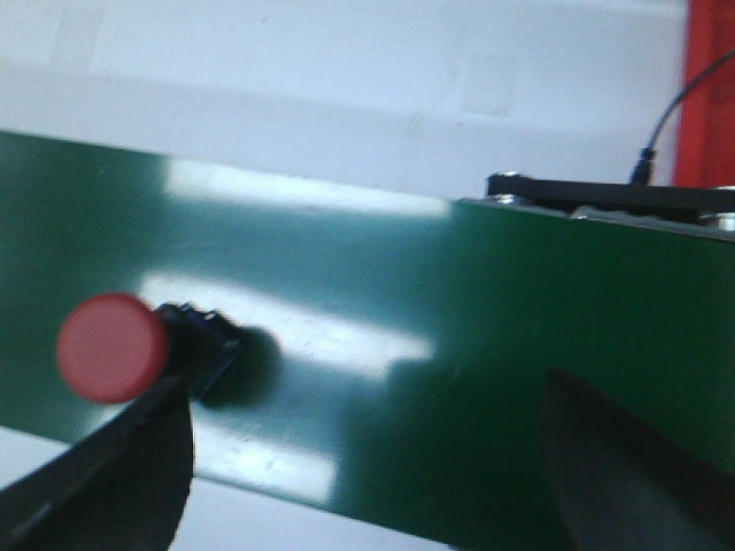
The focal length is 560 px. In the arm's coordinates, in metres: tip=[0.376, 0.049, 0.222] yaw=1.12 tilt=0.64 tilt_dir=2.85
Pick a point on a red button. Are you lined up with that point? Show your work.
Red button: pixel (113, 343)
Spot straight below the gripper: (411, 417)
Gap right in the picture: about -0.081 m
Gap up in the picture: about 0.023 m
Picture right, in the arm's axes = (cos(yaw), sin(yaw)) = (cos(1.12), sin(1.12)) = (0.436, 0.900)
Picture up, in the arm's axes = (-sin(yaw), cos(yaw)) = (-0.900, 0.436)
Move = gap right * picture right + gap up * picture up = -0.081 * (0.436, 0.900) + 0.023 * (-0.900, 0.436) = (-0.056, -0.063) m
New position = tip + move = (0.376, 0.049) + (-0.056, -0.063) = (0.320, -0.014) m
Length of the move = sqrt((-0.056)^2 + (-0.063)^2) = 0.084 m
Lined up (within 0.02 m)? 0.084 >= 0.02, so no
